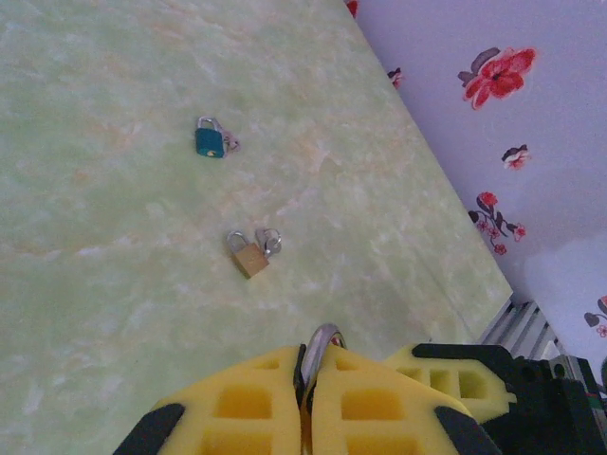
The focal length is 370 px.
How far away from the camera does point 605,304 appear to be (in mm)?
590

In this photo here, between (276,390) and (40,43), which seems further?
(40,43)

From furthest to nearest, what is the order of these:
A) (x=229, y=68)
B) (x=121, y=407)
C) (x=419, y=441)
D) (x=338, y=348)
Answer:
(x=229, y=68), (x=121, y=407), (x=338, y=348), (x=419, y=441)

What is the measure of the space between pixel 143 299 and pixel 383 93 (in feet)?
1.743

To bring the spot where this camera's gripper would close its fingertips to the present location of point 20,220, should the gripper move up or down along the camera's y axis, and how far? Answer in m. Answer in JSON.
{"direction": "up", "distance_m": 0.034}

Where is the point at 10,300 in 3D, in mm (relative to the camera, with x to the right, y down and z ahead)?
(-172, 43, 217)

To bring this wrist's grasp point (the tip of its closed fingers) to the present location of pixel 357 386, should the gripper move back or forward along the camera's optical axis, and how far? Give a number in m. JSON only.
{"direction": "back", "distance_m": 0.024}

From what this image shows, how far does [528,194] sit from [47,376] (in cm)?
68.4

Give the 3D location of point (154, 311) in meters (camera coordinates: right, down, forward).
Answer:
(-0.106, 0.060, 0.263)

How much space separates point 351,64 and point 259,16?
175mm

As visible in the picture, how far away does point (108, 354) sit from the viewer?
23.5cm

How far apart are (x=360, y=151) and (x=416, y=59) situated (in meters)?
0.302

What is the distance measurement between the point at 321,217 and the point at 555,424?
0.293 metres

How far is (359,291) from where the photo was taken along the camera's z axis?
398 millimetres

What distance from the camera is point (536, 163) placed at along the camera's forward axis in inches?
23.88

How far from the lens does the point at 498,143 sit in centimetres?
63.5

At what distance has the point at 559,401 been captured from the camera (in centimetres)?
13.8

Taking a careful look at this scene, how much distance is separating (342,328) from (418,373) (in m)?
0.216

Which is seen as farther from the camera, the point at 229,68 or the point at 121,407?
the point at 229,68

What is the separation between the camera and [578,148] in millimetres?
566

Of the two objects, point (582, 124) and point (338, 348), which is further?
point (582, 124)

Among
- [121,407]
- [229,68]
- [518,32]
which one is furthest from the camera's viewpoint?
[518,32]

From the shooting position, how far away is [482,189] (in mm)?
669

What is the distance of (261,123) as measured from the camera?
41.5cm

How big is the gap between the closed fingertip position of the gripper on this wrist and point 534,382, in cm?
10.4

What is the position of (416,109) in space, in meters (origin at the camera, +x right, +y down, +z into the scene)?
(0.218, -0.226, 0.714)

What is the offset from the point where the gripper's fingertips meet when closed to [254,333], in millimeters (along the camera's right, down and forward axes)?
(-41, 56, 208)
